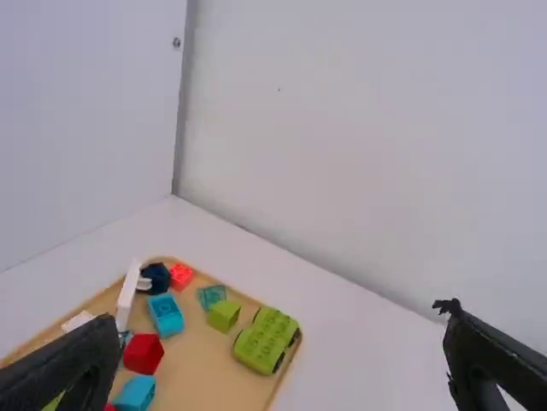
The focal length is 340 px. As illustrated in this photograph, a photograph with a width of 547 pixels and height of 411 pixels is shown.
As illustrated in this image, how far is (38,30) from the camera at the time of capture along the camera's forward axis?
38.2 cm

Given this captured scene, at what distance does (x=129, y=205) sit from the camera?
63.1cm

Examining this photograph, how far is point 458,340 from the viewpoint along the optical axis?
8.7 cm

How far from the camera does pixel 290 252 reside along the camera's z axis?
687 millimetres

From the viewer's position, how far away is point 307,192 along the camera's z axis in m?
0.625

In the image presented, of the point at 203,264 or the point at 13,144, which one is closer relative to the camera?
the point at 13,144

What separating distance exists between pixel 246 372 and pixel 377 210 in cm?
33.5

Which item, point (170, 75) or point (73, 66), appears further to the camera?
point (170, 75)

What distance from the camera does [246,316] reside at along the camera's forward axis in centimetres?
48.2

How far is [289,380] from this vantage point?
16.29 inches

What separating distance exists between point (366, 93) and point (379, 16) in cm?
10.7

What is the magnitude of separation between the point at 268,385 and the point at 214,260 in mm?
241

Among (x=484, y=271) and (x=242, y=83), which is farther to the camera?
(x=242, y=83)

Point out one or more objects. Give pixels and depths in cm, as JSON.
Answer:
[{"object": "blue block", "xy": [166, 314], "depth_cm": 43.0}, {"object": "green block vehicle", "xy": [266, 340], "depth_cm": 42.6}, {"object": "red block", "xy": [144, 352], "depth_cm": 36.5}, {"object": "wooden tray", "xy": [208, 368], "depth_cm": 40.0}]

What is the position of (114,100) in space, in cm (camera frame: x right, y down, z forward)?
(-25.7, -16.6, 51.0)

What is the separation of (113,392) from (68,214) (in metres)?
0.293

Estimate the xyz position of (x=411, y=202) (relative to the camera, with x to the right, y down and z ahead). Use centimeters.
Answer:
(21.5, -1.0, 54.9)

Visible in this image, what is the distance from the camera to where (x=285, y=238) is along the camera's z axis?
2.234 ft
